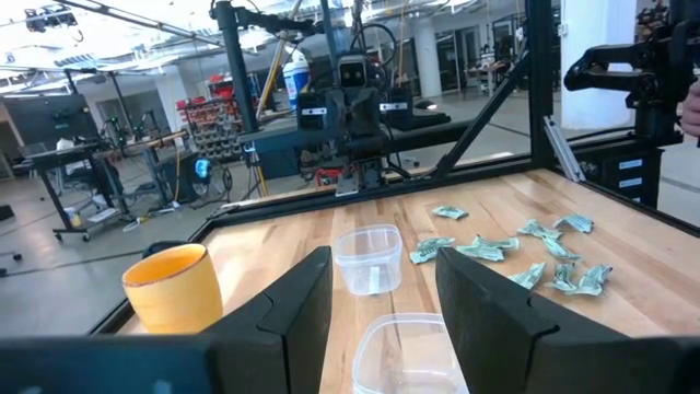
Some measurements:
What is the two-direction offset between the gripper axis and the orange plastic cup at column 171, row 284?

19.3 cm to the left and 14.3 cm down.

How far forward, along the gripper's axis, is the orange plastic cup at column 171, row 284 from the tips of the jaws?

20.6 cm.

